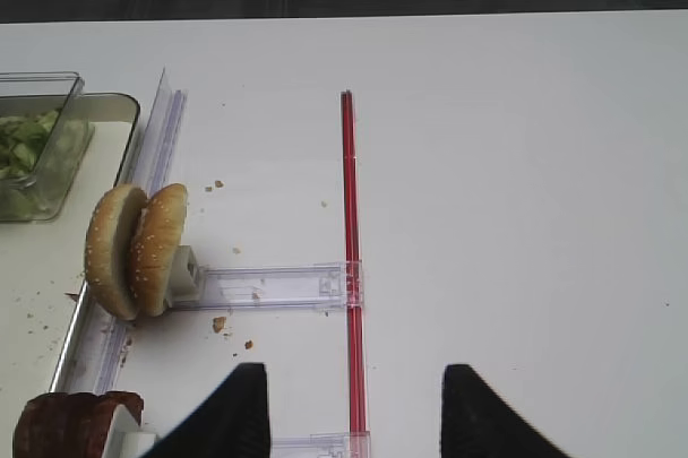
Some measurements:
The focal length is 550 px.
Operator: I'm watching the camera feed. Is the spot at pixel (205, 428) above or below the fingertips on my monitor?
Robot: In the shot, the spot at pixel (205, 428) is below the fingertips.
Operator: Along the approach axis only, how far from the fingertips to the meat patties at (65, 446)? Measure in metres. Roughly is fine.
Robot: About 0.12 metres along the axis.
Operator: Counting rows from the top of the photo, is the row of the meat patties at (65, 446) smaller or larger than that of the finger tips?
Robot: The row number is larger for the meat patties at (65, 446).
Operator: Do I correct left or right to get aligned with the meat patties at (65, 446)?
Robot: I'd say left.
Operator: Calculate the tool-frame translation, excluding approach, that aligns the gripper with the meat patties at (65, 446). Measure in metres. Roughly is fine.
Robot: You'd move 0.14 metres left and 0.12 metres down.
